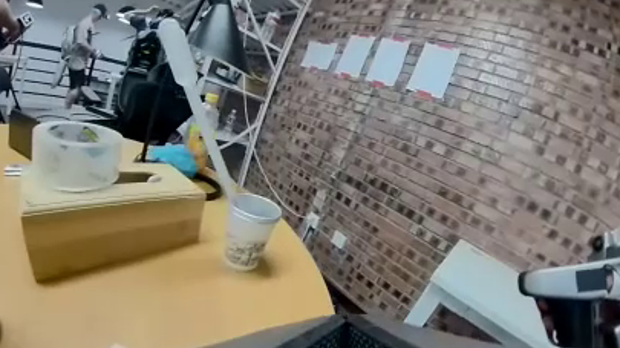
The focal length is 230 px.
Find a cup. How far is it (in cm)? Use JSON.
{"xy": [247, 244], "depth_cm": 29.8}
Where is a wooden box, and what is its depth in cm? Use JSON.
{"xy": [149, 212], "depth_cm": 23.8}
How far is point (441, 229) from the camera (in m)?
1.096
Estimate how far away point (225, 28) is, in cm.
38.0
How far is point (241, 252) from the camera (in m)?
0.300
